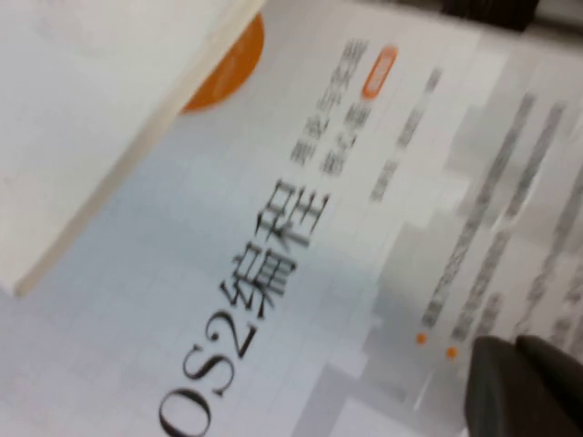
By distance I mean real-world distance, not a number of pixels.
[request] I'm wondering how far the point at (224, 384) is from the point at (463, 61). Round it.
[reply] 0.12 m
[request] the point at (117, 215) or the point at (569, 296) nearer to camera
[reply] the point at (569, 296)
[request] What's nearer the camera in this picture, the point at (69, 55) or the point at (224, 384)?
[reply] the point at (224, 384)
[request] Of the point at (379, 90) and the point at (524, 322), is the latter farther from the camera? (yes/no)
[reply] no
